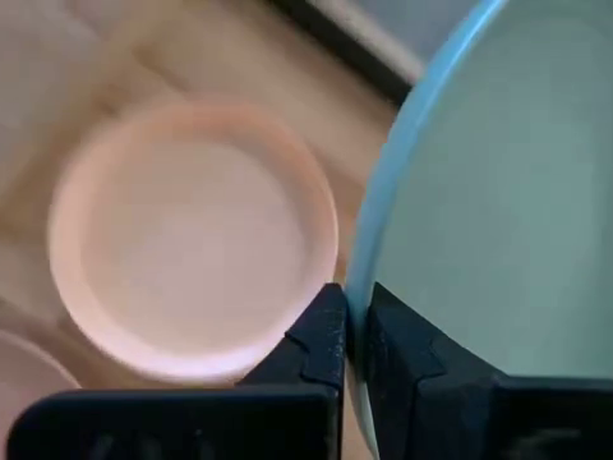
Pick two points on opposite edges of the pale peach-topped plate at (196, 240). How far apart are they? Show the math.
Real size ≈ 19.9 cm
Opposite edges: (95, 342), (282, 125)
Size in the image = √((282 − 95)² + (342 − 125)²) = 286 px
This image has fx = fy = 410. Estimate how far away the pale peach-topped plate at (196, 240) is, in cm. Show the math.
Depth = focal length × real size ÷ size in the image = 410 × 19.9 ÷ 286 = 28.5 cm
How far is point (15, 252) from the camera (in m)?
0.273
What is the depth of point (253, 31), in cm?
32.0
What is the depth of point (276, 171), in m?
0.315
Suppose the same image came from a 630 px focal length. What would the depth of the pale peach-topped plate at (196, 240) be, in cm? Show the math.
Depth = focal length × real size ÷ size in the image = 630 × 19.9 ÷ 286 = 43.8 cm
